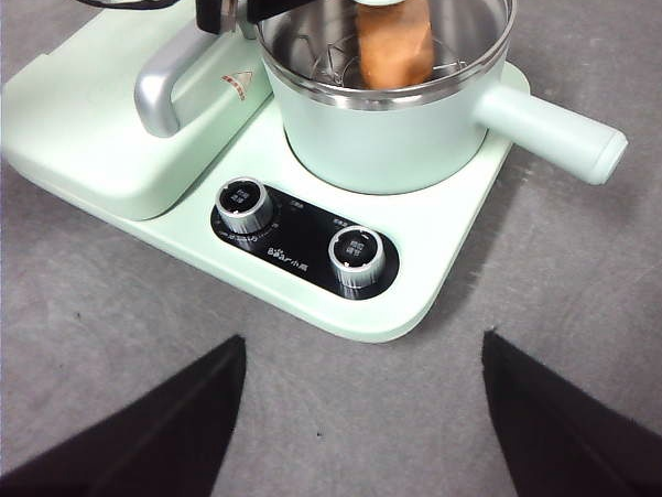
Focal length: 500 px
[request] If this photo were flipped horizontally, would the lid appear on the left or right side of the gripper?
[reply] left
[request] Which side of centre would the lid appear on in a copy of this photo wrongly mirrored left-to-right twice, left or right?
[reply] right
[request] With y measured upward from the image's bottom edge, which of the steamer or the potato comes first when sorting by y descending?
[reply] the potato
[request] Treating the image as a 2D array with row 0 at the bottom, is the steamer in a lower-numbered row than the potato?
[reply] yes
